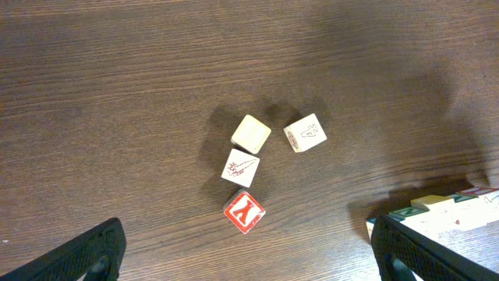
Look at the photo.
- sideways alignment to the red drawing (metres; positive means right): -0.01
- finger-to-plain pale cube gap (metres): 0.16
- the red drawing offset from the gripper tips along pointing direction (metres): 0.14
